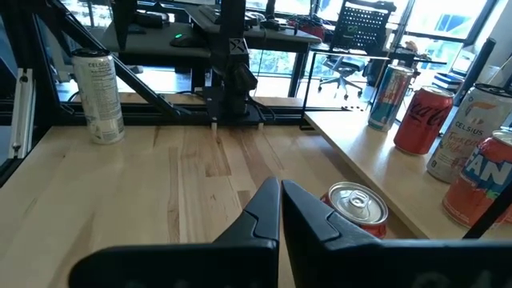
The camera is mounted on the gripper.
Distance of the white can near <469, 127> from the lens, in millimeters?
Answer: 381 mm
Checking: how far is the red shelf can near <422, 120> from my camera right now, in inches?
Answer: 18 in
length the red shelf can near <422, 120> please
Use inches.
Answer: 5 in
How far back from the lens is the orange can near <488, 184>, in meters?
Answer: 0.31 m
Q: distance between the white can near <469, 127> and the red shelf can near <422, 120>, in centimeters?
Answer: 8 cm
